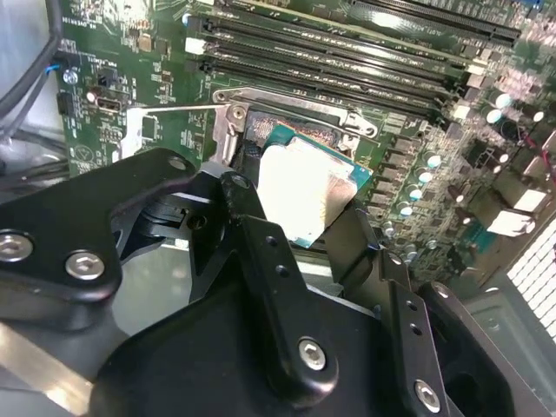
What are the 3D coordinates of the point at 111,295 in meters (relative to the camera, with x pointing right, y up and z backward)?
(-0.029, -0.016, -0.060)

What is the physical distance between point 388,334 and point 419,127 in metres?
0.17

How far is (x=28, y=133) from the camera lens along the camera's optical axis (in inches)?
9.32

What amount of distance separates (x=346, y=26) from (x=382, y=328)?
15.6 cm

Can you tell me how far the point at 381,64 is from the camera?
19.1 cm

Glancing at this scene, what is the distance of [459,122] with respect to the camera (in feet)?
0.69

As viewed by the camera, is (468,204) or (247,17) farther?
(468,204)

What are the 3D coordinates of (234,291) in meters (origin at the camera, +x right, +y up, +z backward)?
(-0.009, -0.019, -0.076)

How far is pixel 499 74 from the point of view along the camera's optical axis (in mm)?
194

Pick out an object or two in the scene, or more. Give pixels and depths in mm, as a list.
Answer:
- cpu [303, 188]: 142 mm

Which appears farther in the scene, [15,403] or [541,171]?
[15,403]

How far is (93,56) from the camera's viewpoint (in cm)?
19.3

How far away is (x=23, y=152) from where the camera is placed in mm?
248

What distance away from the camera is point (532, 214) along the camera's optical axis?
21.6 cm

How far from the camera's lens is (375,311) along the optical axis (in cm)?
9.5

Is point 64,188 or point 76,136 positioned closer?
point 64,188

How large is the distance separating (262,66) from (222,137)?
0.156 feet

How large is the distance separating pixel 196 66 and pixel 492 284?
0.24 meters
